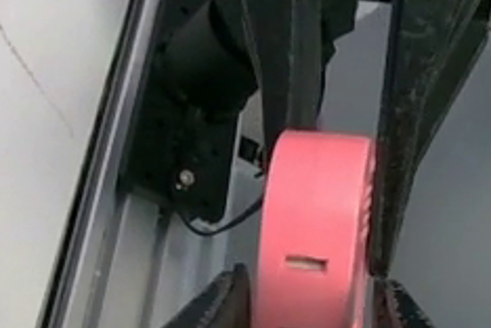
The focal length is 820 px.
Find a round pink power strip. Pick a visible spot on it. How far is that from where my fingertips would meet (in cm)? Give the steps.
Where the fingertips would meet: at (310, 292), depth ≈ 14.9 cm
Round pink power strip: at (315, 205), depth ≈ 14.1 cm
Ahead = object depth - fingertip depth = 14.1 - 14.9 = -0.8 cm
Right of the fingertips ≈ 0.1 cm
Down from the fingertips ≈ -1.6 cm
Total distance = sqrt(ahead^2 + right^2 + down^2) = sqrt((-0.8)^2 + 0.1^2 + (-1.6)^2) = 1.8 cm
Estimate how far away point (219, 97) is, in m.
0.51
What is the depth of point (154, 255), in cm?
47.5
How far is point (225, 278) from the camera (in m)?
0.14
